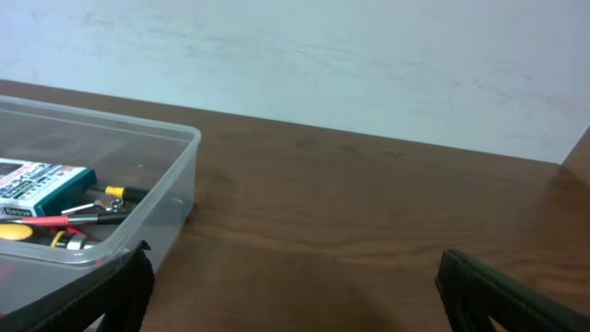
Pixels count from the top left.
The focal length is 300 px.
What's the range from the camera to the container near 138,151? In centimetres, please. 33.8 centimetres, roughly.
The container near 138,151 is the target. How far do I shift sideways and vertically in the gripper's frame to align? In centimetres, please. The gripper should go 17.6 centimetres to the left and 5.6 centimetres down.
